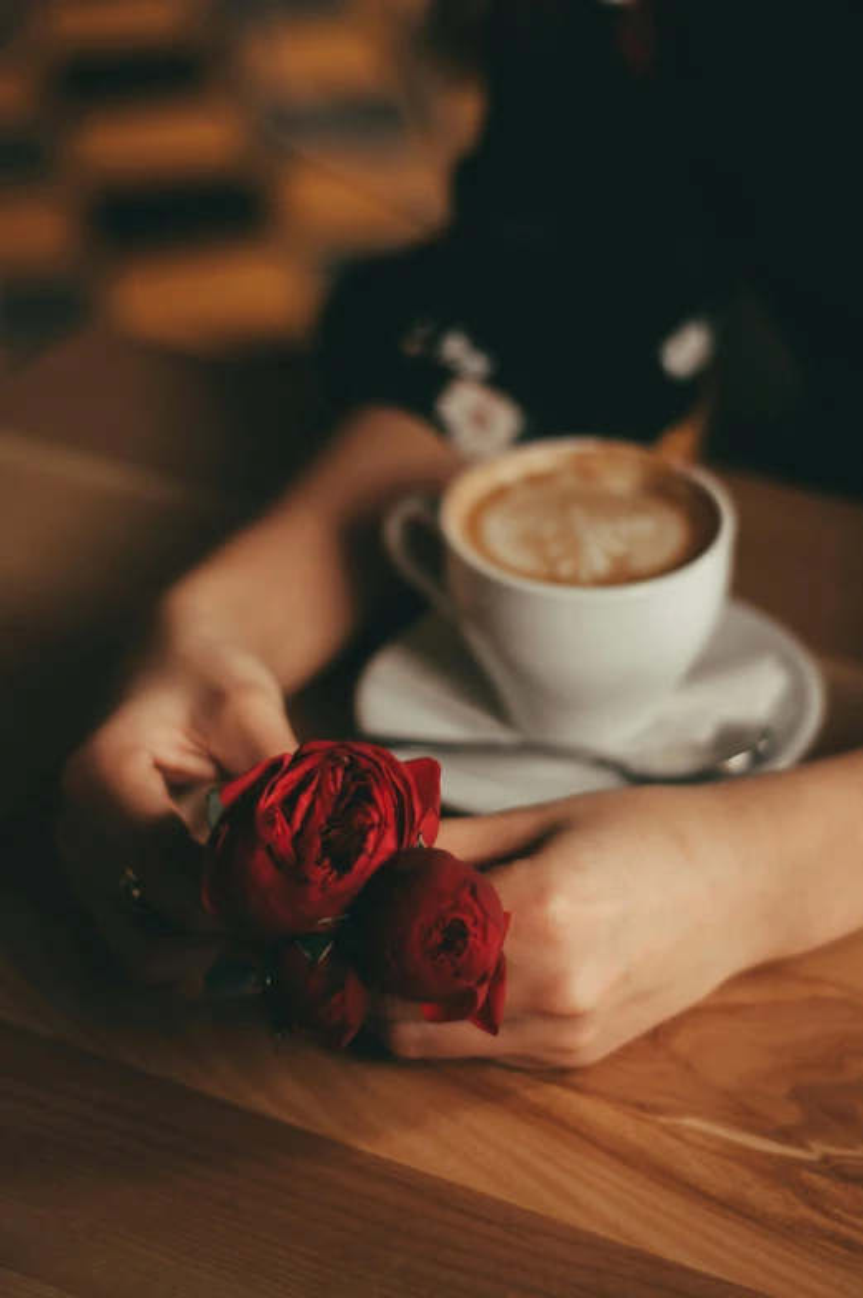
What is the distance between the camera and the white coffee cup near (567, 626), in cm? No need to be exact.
60 cm

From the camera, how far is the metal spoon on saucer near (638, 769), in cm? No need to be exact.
61 cm

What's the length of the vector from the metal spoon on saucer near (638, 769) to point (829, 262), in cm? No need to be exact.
31 cm

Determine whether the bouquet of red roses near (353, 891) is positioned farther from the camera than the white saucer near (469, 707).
no

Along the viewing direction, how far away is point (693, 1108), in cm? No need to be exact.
52 cm

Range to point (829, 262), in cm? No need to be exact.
81 cm

